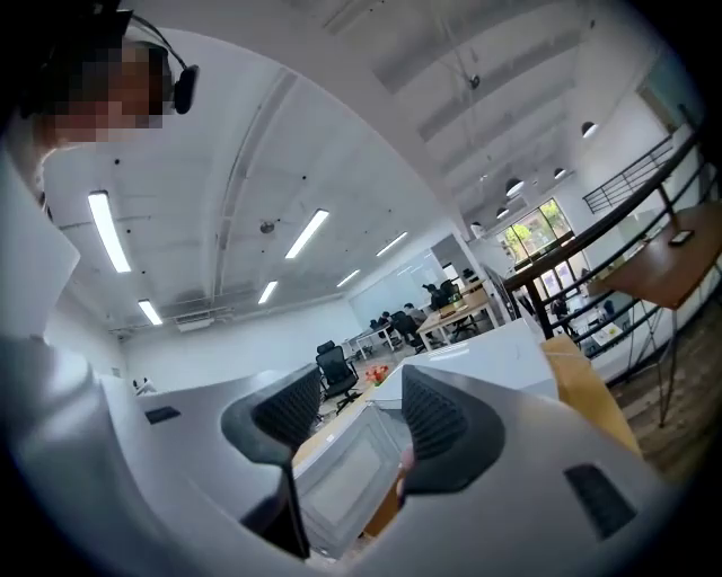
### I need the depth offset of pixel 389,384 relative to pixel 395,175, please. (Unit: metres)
-2.66 m

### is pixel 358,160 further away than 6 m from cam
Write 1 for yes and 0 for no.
0

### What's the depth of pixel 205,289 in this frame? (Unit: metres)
3.21 m

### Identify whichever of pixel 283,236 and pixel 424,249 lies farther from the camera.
pixel 424,249

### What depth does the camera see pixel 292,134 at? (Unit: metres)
1.69 m

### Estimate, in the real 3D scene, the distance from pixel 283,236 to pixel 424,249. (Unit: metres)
4.20 m

